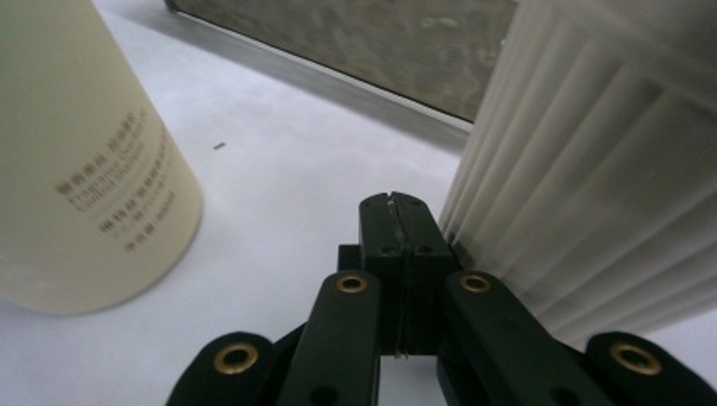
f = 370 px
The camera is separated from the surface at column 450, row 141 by 18.1 centimeters.
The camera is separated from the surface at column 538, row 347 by 5.5 centimeters.
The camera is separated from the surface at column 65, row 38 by 8.2 centimeters.
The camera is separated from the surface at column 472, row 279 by 7.1 centimeters.
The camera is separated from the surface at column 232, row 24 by 22.2 centimeters.
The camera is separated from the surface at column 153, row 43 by 22.5 centimeters.
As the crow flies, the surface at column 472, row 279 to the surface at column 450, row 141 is 12.1 centimeters.
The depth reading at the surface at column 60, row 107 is 8.4 centimeters.
